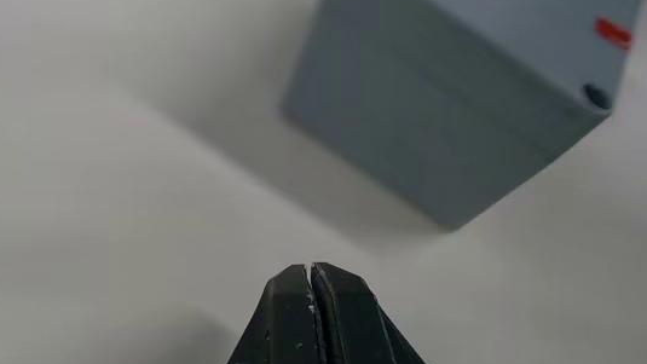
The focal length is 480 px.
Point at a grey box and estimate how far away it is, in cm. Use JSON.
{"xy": [452, 70], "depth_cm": 11.4}
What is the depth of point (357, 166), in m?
0.15
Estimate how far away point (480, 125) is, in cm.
12.0
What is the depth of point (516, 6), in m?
0.11
